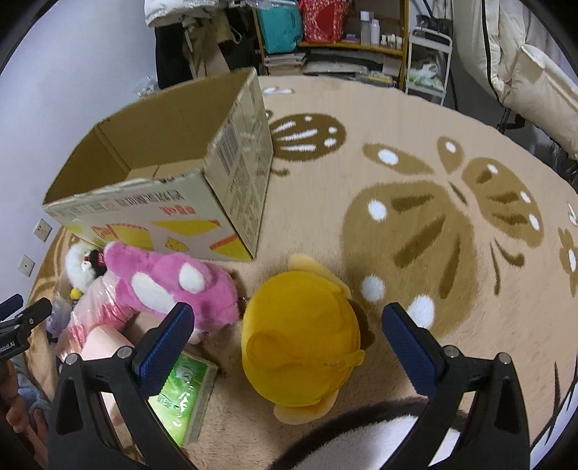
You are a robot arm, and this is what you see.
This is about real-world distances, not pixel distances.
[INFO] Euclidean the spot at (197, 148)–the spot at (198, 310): 206 millimeters
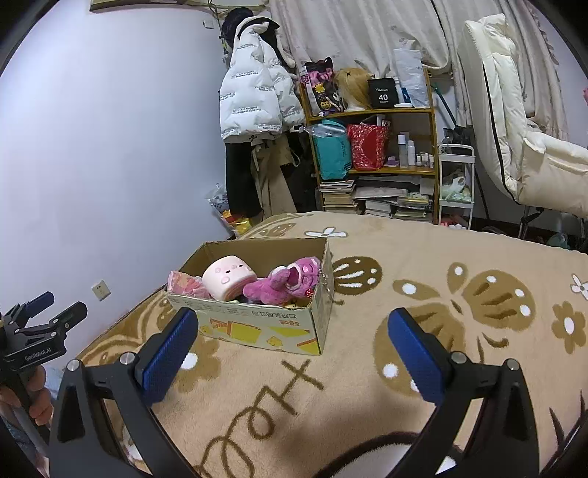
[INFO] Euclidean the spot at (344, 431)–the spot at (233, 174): 1248 millimeters
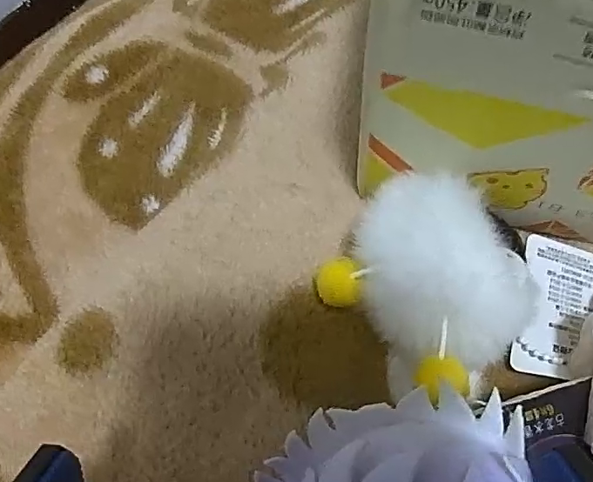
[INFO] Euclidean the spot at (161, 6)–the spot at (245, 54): 77 millimeters
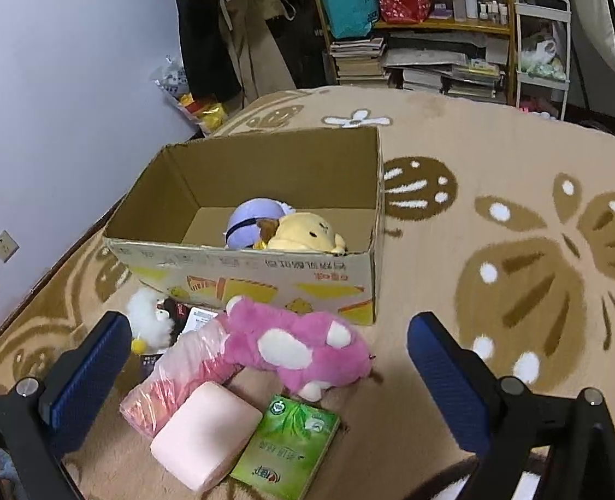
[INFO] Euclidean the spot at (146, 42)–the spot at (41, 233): 842 millimeters
